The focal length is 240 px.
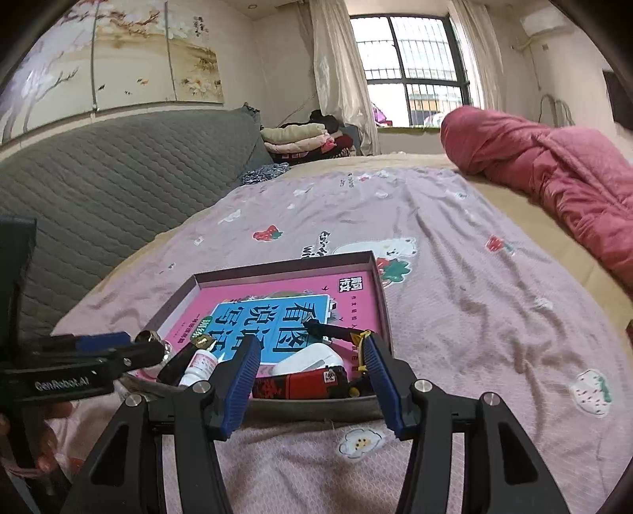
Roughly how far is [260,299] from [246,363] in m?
0.24

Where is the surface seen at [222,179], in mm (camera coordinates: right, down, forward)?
(-504, -536, 1202)

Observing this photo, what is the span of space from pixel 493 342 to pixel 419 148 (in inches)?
112.69

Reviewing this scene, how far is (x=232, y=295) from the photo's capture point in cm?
36.2

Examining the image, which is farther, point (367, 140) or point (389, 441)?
point (367, 140)

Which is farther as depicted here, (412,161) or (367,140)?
(367,140)

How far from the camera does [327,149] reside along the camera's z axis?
172.4cm

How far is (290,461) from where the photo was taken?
0.483ft

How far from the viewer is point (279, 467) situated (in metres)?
0.14

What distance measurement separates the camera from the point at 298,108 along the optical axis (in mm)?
2276

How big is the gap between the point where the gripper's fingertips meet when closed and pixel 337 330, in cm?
9.4

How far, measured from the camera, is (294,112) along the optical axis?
2.30 meters

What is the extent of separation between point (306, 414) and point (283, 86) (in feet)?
9.98

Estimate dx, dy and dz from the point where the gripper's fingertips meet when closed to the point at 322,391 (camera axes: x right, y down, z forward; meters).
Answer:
(0.005, 0.041, 0.023)

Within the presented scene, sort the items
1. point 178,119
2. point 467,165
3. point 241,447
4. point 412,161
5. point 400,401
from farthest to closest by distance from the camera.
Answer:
point 412,161 → point 178,119 → point 467,165 → point 241,447 → point 400,401

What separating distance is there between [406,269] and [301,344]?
193mm

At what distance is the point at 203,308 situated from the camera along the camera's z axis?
13.49 inches

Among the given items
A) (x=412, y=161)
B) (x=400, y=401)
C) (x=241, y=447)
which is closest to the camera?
(x=400, y=401)

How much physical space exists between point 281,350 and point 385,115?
3.52 m

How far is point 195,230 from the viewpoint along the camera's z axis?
0.68 meters

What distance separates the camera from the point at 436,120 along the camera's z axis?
8.507ft

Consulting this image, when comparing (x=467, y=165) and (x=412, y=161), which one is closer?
(x=467, y=165)

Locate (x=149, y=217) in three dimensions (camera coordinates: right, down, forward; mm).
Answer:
(-631, -228, 758)

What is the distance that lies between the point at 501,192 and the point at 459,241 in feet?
1.60

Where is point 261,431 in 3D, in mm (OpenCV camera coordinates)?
(-43, 128, 169)

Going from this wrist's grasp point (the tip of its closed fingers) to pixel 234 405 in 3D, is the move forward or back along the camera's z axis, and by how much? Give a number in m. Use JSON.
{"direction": "back", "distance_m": 0.053}

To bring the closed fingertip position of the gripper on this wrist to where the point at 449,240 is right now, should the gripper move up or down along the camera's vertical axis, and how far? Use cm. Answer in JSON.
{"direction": "up", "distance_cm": 9.7}
